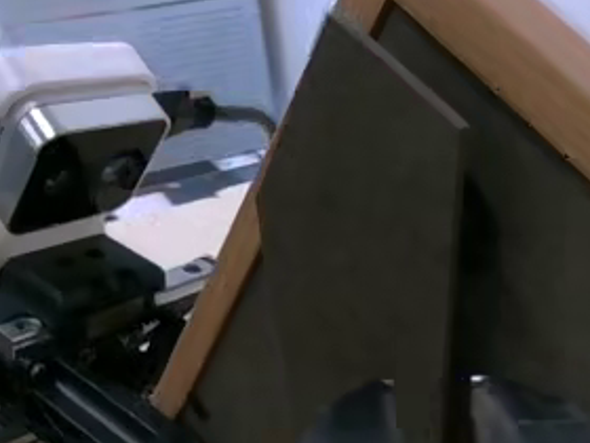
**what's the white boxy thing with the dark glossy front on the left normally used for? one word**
Imaging

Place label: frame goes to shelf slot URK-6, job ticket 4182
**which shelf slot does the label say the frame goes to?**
The label says it goes to shelf slot URK-6.

**I'd like to know the distance between the spot at pixel <64, 366> and the fold-out easel stand seen at <363, 262>. Answer in centimeters.**
11.8

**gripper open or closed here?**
Partly open, fingertips apart

**The spot at pixel <359, 110> — depth? Answer in centimeters.**
12.8

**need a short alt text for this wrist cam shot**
The dark back of a wood-edged frame with its support flap, next to a white device with a cable.

